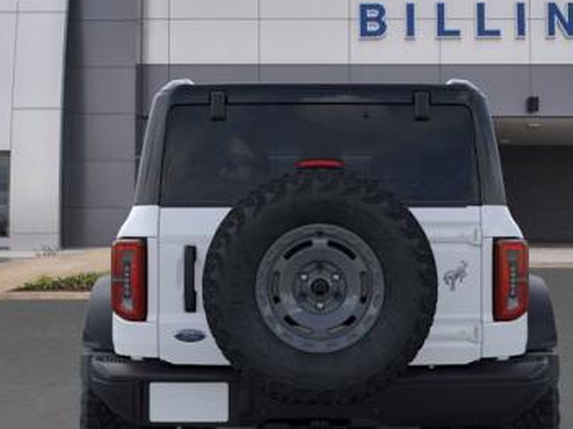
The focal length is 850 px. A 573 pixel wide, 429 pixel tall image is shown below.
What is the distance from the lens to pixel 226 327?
3.20m

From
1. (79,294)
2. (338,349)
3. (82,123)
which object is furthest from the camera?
(82,123)

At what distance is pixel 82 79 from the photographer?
83.4ft

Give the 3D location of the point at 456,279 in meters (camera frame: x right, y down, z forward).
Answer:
(0.70, 0.27, 3.48)

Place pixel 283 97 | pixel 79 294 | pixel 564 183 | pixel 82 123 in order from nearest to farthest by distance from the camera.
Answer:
pixel 283 97 → pixel 79 294 → pixel 82 123 → pixel 564 183

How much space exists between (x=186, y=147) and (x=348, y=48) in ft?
72.0

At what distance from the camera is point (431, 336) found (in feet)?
11.4

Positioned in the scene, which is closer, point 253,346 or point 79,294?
point 253,346

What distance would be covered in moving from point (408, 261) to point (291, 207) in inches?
19.0

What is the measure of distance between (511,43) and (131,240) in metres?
23.2

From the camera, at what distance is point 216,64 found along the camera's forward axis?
83.2ft

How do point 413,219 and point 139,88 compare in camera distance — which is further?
point 139,88

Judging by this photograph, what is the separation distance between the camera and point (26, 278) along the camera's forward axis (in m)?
15.8

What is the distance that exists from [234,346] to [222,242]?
0.39m

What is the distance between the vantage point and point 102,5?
25410 mm

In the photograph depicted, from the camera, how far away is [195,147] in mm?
3748

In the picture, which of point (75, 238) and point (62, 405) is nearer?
point (62, 405)

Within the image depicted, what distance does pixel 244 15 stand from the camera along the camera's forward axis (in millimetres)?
25197

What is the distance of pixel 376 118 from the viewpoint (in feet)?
12.4

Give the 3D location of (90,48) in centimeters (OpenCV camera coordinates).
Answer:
(-581, -495, 2543)

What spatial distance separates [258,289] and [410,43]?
22.8 metres

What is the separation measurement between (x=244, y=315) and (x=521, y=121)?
24676mm

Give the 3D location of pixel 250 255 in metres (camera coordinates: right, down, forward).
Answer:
(-0.13, 0.15, 3.19)
